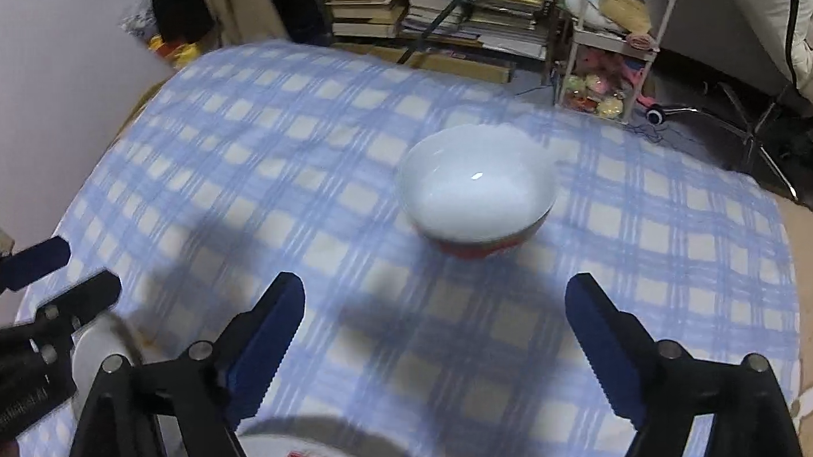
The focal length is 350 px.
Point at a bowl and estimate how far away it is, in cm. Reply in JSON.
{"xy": [474, 195], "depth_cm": 28.3}
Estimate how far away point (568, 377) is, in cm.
19.9
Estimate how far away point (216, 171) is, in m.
0.31
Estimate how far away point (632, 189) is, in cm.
28.4
